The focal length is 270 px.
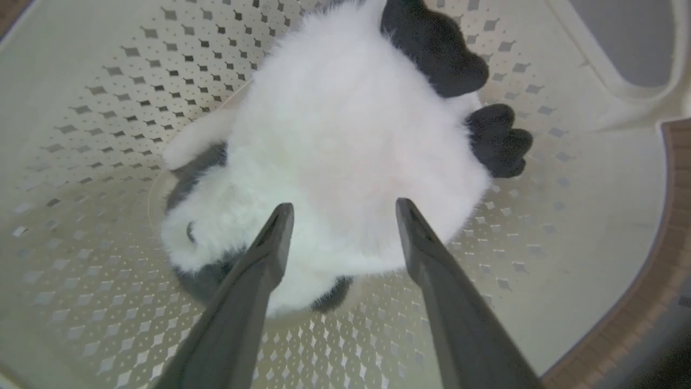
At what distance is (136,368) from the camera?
15.2 centimetres

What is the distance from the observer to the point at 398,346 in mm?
161

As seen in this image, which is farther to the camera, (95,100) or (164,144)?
(164,144)

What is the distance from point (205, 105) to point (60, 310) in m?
0.160

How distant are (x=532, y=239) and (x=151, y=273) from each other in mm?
259

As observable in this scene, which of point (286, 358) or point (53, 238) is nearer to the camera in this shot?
point (53, 238)

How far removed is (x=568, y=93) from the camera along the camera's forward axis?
0.117 m

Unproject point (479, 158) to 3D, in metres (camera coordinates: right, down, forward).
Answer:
(0.072, -0.015, 0.137)

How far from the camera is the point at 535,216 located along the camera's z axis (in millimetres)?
147

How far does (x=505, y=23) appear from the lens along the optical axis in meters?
0.124

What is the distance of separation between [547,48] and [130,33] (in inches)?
7.83

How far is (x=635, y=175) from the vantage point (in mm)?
106

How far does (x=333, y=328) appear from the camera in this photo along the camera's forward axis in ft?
0.659

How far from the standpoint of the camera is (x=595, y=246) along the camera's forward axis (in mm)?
118

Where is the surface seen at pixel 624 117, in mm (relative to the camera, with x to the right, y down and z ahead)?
(116, -29, 102)

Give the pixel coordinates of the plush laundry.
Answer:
[351,135]

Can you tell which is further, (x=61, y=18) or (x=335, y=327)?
(x=335, y=327)

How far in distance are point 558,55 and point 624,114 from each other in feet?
0.120
